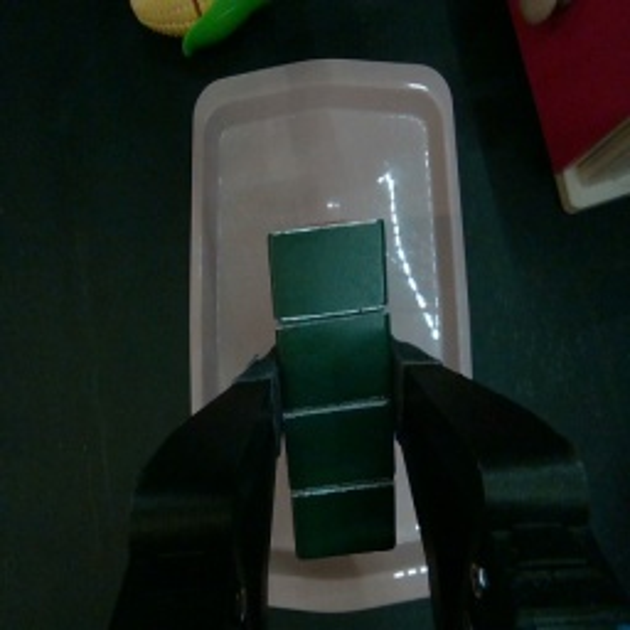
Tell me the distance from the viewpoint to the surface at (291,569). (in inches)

approx. 7.8 in

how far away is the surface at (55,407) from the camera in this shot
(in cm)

approx. 21.4 cm

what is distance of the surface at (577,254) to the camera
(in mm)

approx. 222 mm

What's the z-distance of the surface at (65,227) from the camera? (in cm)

approx. 22.8 cm

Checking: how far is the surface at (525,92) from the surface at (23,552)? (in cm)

approx. 34.8 cm

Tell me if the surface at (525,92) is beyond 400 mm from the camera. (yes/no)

no

